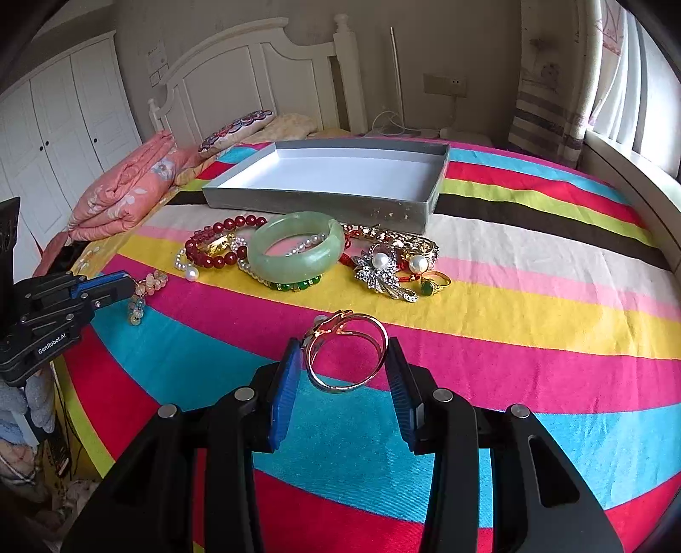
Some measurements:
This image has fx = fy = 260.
Query: At what distance from the camera does the spot at <206, 430> appear? No need to be exact. Tell me briefly.
Result: 6 cm from the camera.
Query: The spot at <173, 183> — depth? No need to be exact. Tell me briefly.
Result: It's 100 cm away.
Query: does the spot at <317, 180> exceed 80 cm in distance from the camera
Result: no
Query: Would you say the spot at <538, 277> lies more than 10 cm from where the camera is?
Result: yes
Query: Is the spot at <540, 142> less than 30 cm away from where the picture was taken?
Result: no
Query: Is the spot at <541, 260> in excess of 10 cm from the lens?
Result: yes
Query: Report the depth value at the spot at <196, 224>. No need to be exact. Tell me briefly.
Result: Approximately 30 cm.
